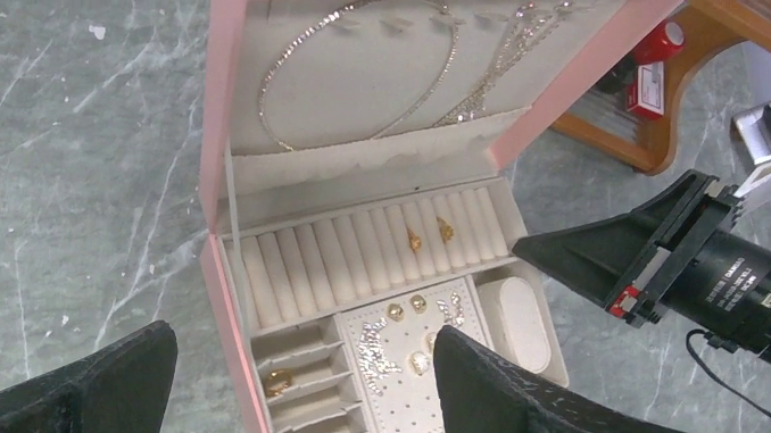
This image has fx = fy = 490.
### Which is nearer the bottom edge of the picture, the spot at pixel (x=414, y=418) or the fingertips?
the spot at pixel (x=414, y=418)

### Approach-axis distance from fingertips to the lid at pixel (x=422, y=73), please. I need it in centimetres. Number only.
16.2

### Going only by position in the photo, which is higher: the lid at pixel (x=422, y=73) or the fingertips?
the lid at pixel (x=422, y=73)

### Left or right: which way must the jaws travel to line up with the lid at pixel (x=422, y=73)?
right

